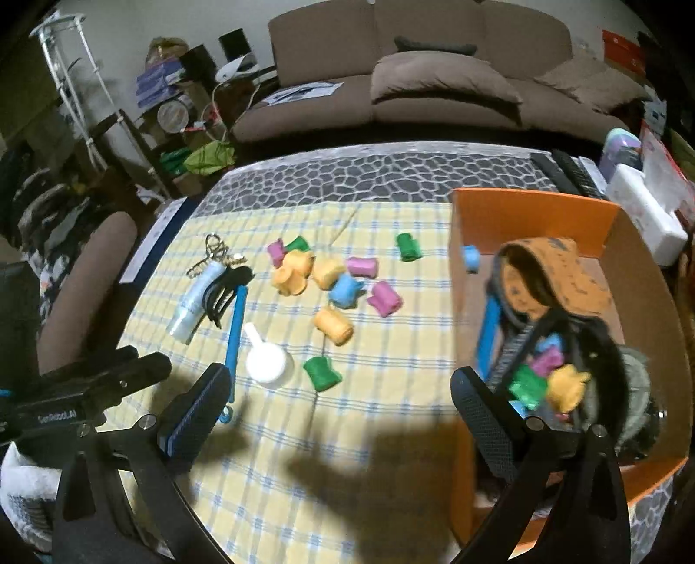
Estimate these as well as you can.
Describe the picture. Robot grippers reach over a table with a yellow checked cloth, where small colourful pieces, a white scoop and other items lie beside an open box of objects, with a brown sofa behind.
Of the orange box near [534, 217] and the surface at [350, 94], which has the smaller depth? orange box near [534, 217]
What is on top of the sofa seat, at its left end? some papers
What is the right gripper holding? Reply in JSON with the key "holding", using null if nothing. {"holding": null}
